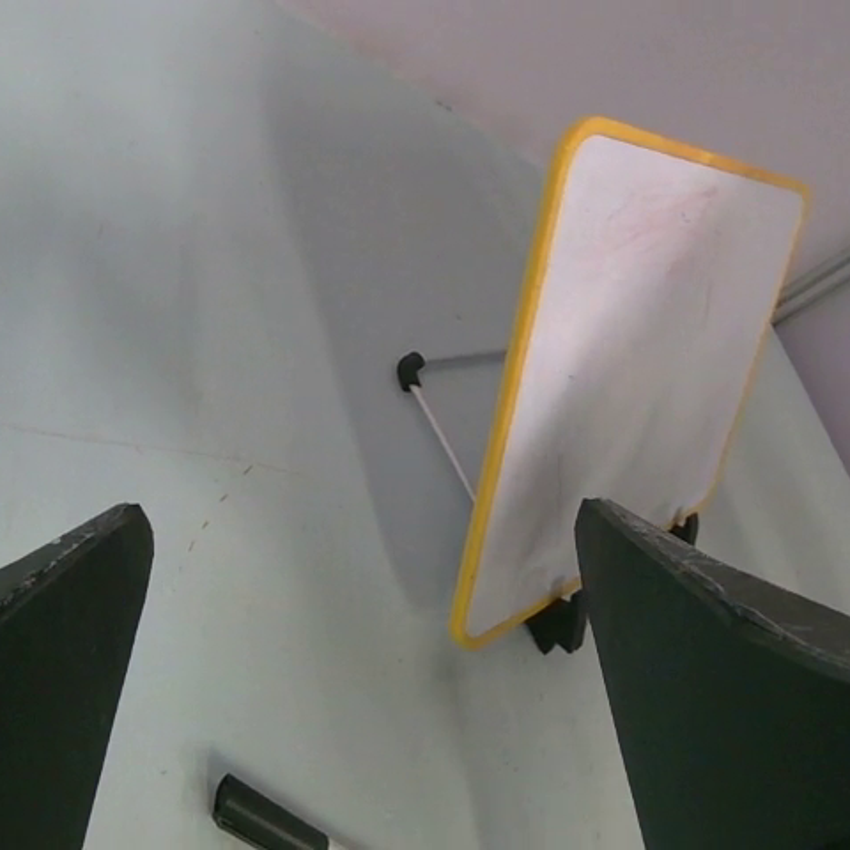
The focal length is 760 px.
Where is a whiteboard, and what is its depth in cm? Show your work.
Pixel: (668, 234)
Endpoints: (539, 610), (691, 149)
Size in the image = sqrt((691 - 539)^2 + (610 - 149)^2) = 485 px
Physical size: about 21.6 cm
Depth = focal length * physical size / size in the image = 760 * 21.6 / 485 = 33.8 cm
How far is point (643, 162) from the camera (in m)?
0.288
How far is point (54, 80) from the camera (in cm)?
37.4
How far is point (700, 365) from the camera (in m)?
0.416
